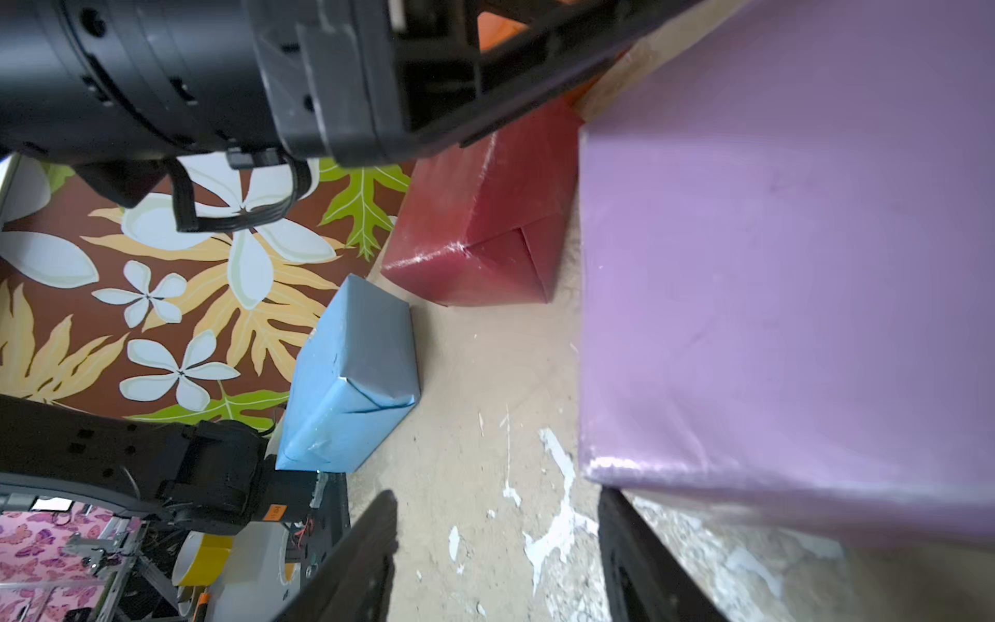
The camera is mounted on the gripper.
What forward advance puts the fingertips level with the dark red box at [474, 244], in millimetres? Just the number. 140
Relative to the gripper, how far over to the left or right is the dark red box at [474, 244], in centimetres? left by 1.4
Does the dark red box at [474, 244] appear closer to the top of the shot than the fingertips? yes
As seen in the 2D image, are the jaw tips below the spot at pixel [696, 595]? no
